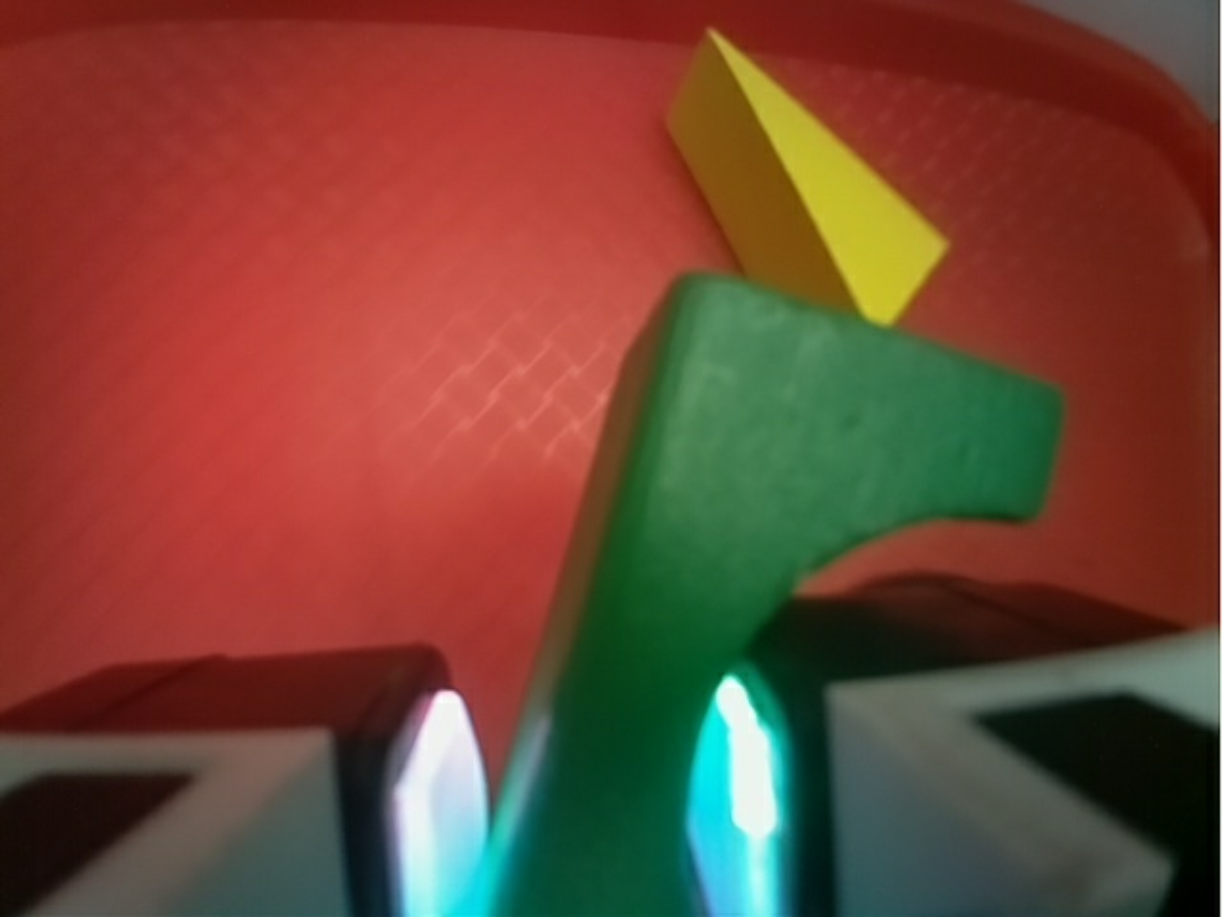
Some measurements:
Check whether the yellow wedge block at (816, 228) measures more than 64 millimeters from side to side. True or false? False
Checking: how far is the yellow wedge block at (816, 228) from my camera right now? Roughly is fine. Somewhere near 4 inches.
